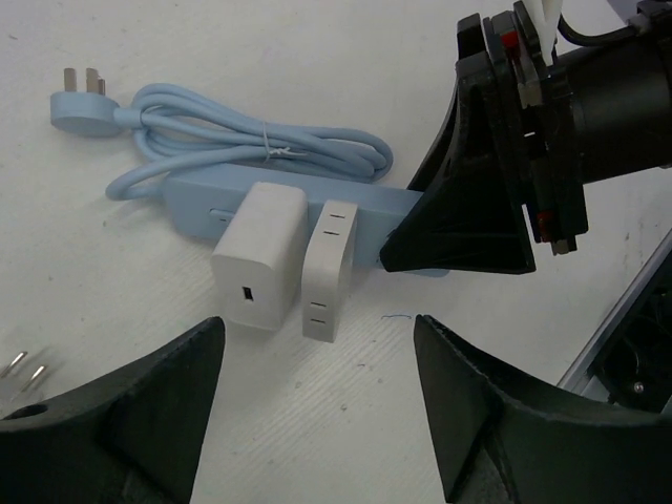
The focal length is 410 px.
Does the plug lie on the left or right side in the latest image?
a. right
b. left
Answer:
b. left
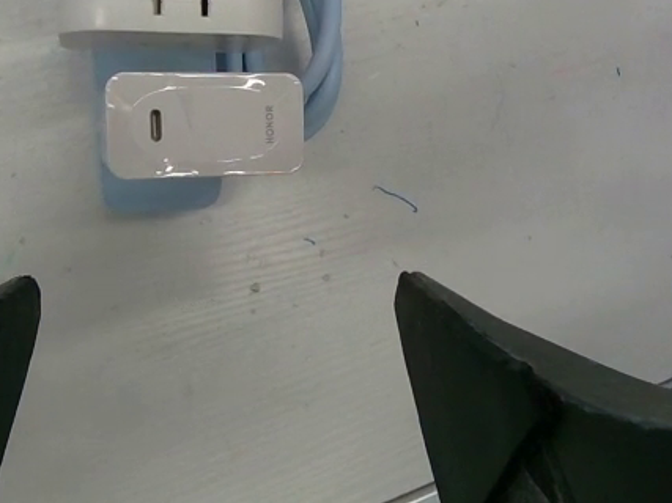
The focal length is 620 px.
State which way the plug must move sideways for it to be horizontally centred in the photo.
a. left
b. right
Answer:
b. right
